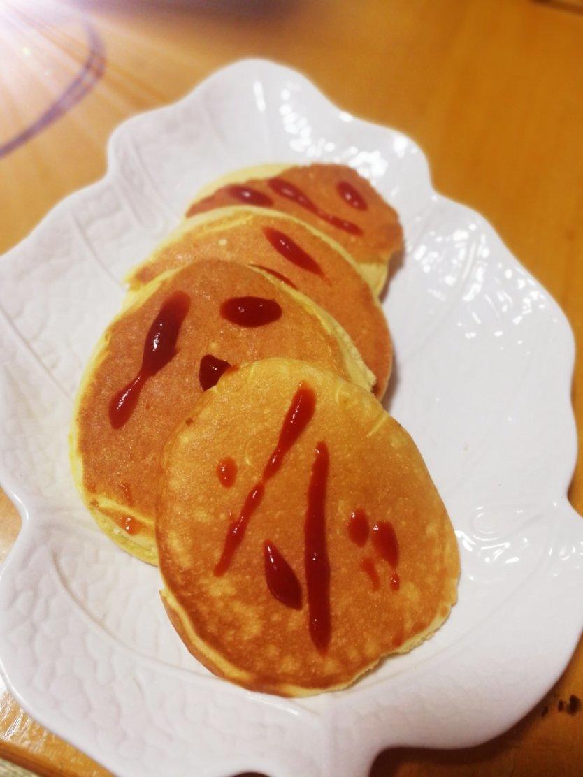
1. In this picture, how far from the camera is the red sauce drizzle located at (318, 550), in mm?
It's about 263 mm away.
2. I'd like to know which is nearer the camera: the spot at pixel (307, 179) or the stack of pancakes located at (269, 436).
The stack of pancakes located at (269, 436), by the look of it.
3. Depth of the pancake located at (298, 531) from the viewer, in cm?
Its depth is about 26.3 cm.
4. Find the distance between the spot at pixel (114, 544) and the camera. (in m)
I'd say 0.281 m.
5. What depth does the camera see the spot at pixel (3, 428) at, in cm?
It's about 28.5 cm away.
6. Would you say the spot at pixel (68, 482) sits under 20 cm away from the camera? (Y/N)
N.
